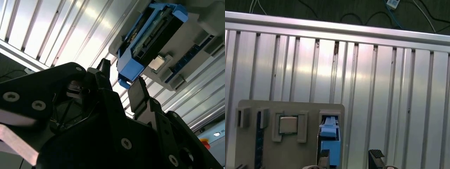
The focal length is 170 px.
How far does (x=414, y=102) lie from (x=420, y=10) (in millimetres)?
1140

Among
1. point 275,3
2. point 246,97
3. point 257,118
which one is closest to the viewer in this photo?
point 257,118

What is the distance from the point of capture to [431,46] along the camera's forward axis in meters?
0.360

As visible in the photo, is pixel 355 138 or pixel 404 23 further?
pixel 404 23

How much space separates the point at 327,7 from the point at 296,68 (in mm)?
1000

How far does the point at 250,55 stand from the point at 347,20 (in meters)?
0.980

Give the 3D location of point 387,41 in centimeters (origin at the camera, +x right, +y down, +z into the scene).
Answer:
(10.2, -8.8, 35.8)

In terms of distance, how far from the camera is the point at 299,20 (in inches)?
13.97

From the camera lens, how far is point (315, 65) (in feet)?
1.172

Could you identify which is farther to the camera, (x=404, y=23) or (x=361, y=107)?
(x=404, y=23)

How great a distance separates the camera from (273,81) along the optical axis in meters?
0.353

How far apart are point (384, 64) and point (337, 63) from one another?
9.8 cm

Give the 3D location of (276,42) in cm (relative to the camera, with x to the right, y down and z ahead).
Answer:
(-12.5, -8.7, 35.9)

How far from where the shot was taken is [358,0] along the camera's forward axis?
1224 millimetres

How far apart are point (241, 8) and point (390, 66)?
125.2cm

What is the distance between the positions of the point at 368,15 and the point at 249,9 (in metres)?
0.832

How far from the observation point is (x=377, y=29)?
35.8 cm

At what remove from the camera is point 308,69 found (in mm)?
351

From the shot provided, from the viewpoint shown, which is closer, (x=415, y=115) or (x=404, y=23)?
(x=415, y=115)

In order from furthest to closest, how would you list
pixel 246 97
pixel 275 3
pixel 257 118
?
pixel 275 3 → pixel 246 97 → pixel 257 118

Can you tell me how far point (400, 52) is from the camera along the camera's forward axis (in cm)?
35.9

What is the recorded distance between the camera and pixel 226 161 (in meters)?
0.334

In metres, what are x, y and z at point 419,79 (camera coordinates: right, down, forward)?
(0.171, -0.010, 0.357)
